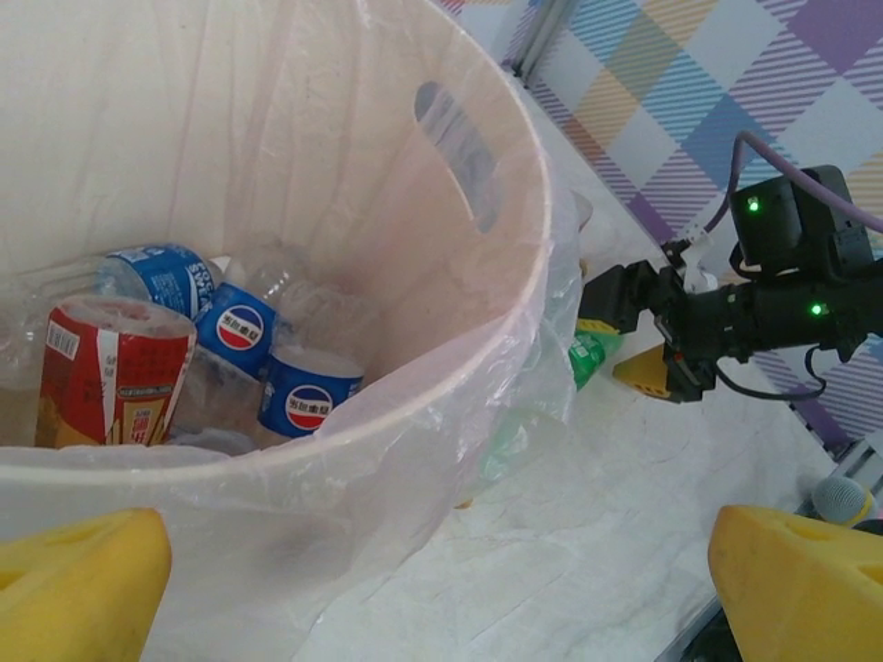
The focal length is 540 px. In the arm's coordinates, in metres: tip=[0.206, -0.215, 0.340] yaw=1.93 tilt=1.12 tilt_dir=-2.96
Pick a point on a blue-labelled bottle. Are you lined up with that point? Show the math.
Blue-labelled bottle: pixel (326, 334)
Where the gripper would land if it went straight down: (360, 595)
Error right in the picture ≈ -0.001 m
Error up in the picture ≈ 0.167 m
Picture right, in the arm's axes = (cos(yaw), sin(yaw)) = (cos(1.93), sin(1.93)) = (-0.352, 0.936)
Picture up, in the arm's axes = (-sin(yaw), cos(yaw)) = (-0.936, -0.352)
Move = error right × picture right + error up × picture up = -0.001 × (-0.352, 0.936) + 0.167 × (-0.936, -0.352) = (-0.156, -0.060) m
Target = tip + move = (0.206, -0.215) + (-0.156, -0.060) = (0.050, -0.275) m
Length of the move = √((-0.156)² + (-0.060)²) = 0.167 m
Lined up (within 0.02 m)? 0.167 ≥ 0.02, so no
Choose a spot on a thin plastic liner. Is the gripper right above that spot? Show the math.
Thin plastic liner: pixel (351, 130)
Where the gripper would land if it went straight down: (360, 595)
Error right in the picture ≈ -0.014 m
Error up in the picture ≈ 0.247 m
Picture right, in the arm's axes = (cos(yaw), sin(yaw)) = (cos(1.93), sin(1.93)) = (-0.352, 0.936)
Picture up, in the arm's axes = (-sin(yaw), cos(yaw)) = (-0.936, -0.352)
Move = error right × picture right + error up × picture up = -0.014 × (-0.352, 0.936) + 0.247 × (-0.936, -0.352) = (-0.226, -0.100) m
Target = tip + move = (0.206, -0.215) + (-0.226, -0.100) = (-0.020, -0.315) m
Length of the move = √((-0.226)² + (-0.100)²) = 0.247 m
Lined up (within 0.02 m)? 0.247 ≥ 0.02, so no
